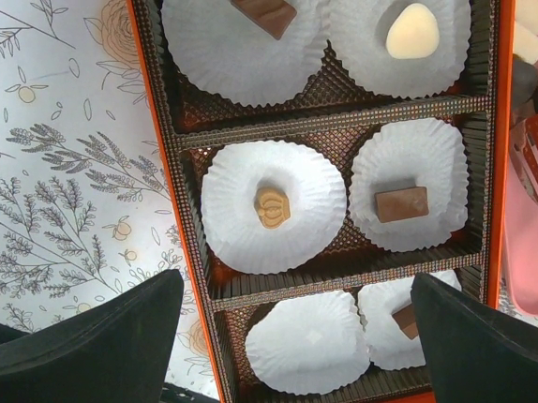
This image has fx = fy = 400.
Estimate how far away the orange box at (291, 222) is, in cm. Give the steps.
Real span: about 20.3 cm
Edges: (178, 222), (501, 222)
Span in the image = 501 - 178 = 323 px
Distance from the camera = focal length * real span / span in the image = 400 * 20.3 / 323 = 25.1 cm
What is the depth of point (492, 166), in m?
0.254
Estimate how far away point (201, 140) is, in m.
0.225
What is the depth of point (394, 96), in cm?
25.6
